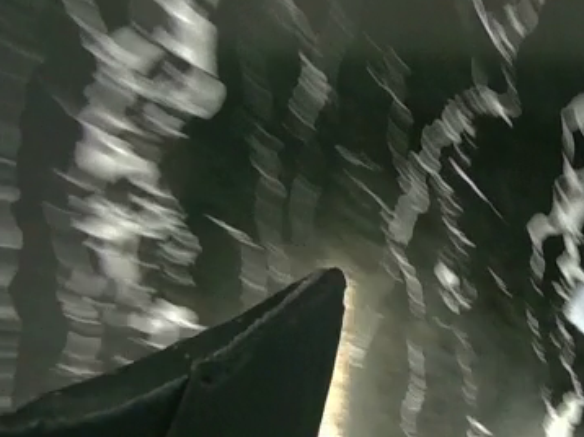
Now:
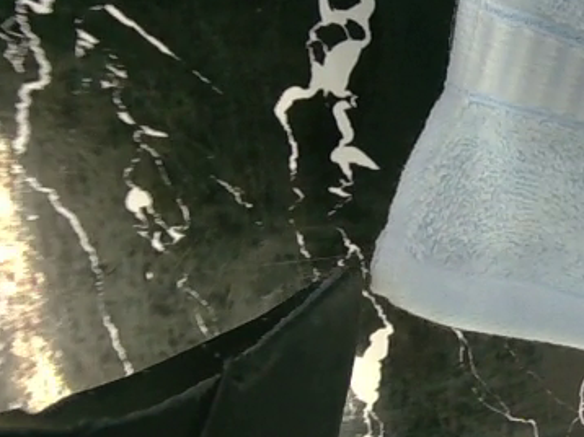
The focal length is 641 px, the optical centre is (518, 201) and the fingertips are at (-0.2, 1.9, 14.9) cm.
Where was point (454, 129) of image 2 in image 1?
out of view
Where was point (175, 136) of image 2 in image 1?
[477, 246]
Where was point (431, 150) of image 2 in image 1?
out of view
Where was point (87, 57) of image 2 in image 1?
[445, 197]
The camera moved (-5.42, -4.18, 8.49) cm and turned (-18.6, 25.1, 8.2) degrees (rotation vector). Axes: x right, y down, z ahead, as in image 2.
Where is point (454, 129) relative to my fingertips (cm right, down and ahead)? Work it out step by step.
Same point in image 1: out of view, so can't triangulate
Depth by eye ≈ 14.5 cm
Right of the camera = (x - centre x) * depth / focal length = (454 - 518) * 14.5 / 641 = -1.4 cm
Down from the camera = (y - centre y) * depth / focal length = (129 - 201) * 14.5 / 641 = -1.6 cm
From the fingertips = (right, down, depth) - fingertips = (-1.4, -1.6, 14.5) - (-0.2, 1.9, 14.9) = (-1.2, -3.5, -0.4) cm
Between the fingers? no
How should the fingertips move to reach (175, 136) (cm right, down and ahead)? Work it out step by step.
Same point in image 1: (477, 246)
Lens distortion: small
With the camera's turn undone = (477, 246) rotated by (18.6, -25.1, -8.2) degrees = (150, 52)
Disparity in y = 52 - 136 = -84 px
Pixels from centre = 52 - 201 = -149 px
Depth = (focal length * move down - pixels from centre * move ahead) / disparity = (641 * (-4.18) - (-149) * 8.49) / (-84) = (-2679.38 - (-1265.01)) / (-84) = -1414.37 / (-84) = 16.8 cm
Right of the camera = (x - centre x) * depth / focal length = (175 - 518) * 16.8 / 641 = -9.0 cm
Down from the camera = (y - centre y) * depth / focal length = (136 - 201) * 16.8 / 641 = -1.7 cm
From the fingertips = (right, down, depth) - fingertips = (-9.0, -1.7, 16.8) - (-0.2, 1.9, 14.9) = (-8.8, -3.6, 1.9) cm
Between the fingers? no
